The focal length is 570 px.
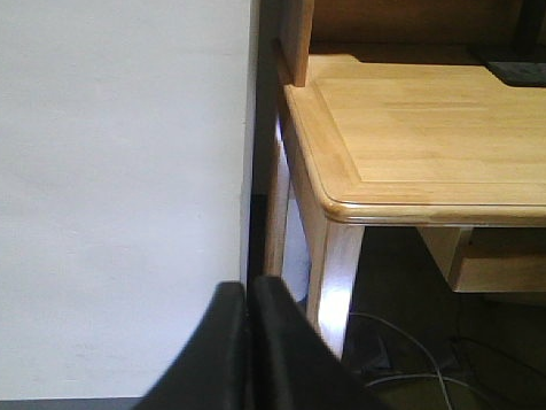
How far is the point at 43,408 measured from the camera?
1066 mm

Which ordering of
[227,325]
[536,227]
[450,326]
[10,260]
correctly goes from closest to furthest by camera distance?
[227,325], [536,227], [10,260], [450,326]

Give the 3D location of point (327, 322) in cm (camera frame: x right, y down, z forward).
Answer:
(6.0, 12.9, 64.1)

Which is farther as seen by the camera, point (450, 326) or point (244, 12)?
point (450, 326)

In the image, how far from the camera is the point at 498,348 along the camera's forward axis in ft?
4.670

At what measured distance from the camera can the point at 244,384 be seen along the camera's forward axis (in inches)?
3.95

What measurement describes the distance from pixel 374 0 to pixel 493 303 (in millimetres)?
952

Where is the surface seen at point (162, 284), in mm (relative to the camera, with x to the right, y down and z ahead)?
(-182, 130, 936)

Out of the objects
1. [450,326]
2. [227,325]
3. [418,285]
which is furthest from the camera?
[418,285]

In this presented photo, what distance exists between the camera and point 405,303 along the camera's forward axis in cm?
152.2

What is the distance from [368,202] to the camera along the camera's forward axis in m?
0.539

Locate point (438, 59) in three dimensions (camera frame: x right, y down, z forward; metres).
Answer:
(0.264, -0.233, 0.913)

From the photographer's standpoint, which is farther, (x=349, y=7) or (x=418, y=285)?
(x=418, y=285)

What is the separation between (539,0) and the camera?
2.952 feet

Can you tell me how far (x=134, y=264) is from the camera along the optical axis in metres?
0.908

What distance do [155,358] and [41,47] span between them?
57.8cm

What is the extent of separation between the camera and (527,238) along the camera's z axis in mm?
593

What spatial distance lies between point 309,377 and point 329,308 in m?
0.557

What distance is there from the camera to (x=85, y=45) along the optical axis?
27.99 inches

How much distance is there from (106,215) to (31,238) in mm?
123

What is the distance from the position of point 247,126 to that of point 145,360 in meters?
0.489

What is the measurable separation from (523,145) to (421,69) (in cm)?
25.2

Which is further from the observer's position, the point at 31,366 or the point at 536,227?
the point at 31,366
